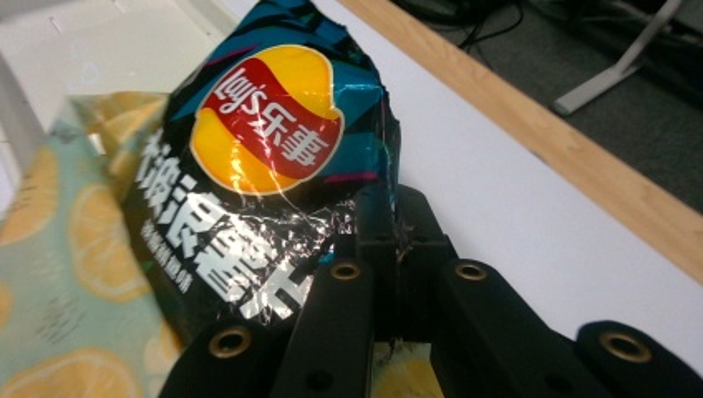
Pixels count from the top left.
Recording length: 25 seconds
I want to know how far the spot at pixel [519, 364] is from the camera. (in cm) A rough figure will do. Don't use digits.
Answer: five centimetres
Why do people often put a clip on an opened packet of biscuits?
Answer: It keeps air and moisture out so the biscuits stay crisp for longer.
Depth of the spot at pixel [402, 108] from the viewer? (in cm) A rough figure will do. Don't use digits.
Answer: thirty-four centimetres
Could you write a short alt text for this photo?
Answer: A black robotic gripper holds a shiny Lay's bag above a white tabletop.
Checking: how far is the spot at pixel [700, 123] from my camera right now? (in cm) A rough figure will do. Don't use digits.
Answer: one hundred twenty-eight centimetres
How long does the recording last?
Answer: 25 seconds
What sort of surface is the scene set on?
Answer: It's a white tabletop with a light wood-coloured edge.
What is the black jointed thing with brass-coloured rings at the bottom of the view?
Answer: A robotic gripper
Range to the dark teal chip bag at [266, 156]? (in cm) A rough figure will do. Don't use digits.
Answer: thirteen centimetres
